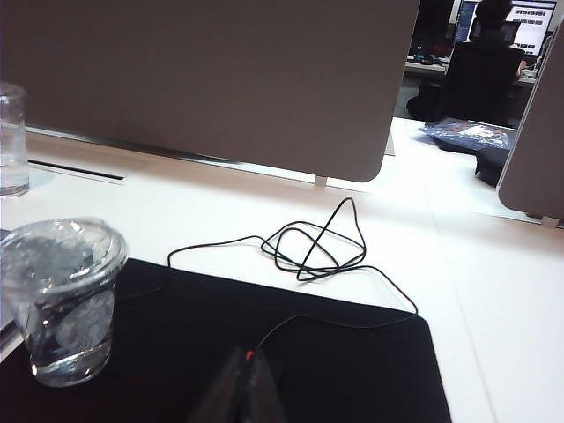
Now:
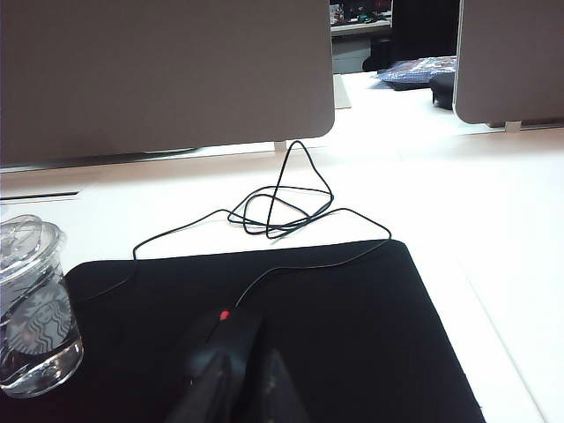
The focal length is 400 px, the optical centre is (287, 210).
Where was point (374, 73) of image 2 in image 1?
[422, 124]
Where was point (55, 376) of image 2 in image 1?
[85, 372]
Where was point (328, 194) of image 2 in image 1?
[361, 247]
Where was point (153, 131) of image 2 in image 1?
[206, 137]
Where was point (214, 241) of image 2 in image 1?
[245, 267]
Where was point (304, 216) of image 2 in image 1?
[334, 264]
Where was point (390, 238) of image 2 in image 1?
[417, 314]
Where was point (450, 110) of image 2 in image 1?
[492, 187]
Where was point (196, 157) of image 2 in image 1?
[236, 169]
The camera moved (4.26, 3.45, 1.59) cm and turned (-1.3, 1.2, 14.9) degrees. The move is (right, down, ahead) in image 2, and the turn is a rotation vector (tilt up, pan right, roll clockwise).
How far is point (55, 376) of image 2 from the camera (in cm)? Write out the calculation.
In image 1: (85, 372)
Lens distortion: small
Corrected for the turn = (85, 372) rotated by (1.3, -1.2, -14.9) degrees = (124, 410)
Parallax in x = 124 − 55 = 69 px
Pixels from centre = 124 − 287 = -163 px
Depth = (focal length × move right − pixels from centre × move ahead) ÷ parallax = (400 × 4.26 − (-163) × 1.59) ÷ 69 = (1704 − (-259.17)) ÷ 69 = 1963.17 ÷ 69 = 28.5 cm
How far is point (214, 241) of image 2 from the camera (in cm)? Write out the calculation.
In image 1: (245, 267)
Lens distortion: small
Corrected for the turn = (245, 267) rotated by (1.3, -1.2, -14.9) degrees = (252, 268)
Parallax in x = 252 − 214 = 38 px
Pixels from centre = 252 − 287 = -35 px
Depth = (focal length × move right − pixels from centre × move ahead) ÷ parallax = (400 × 4.26 − (-35) × 1.59) ÷ 38 = (1704 − (-55.65)) ÷ 38 = 1759.65 ÷ 38 = 46.3 cm
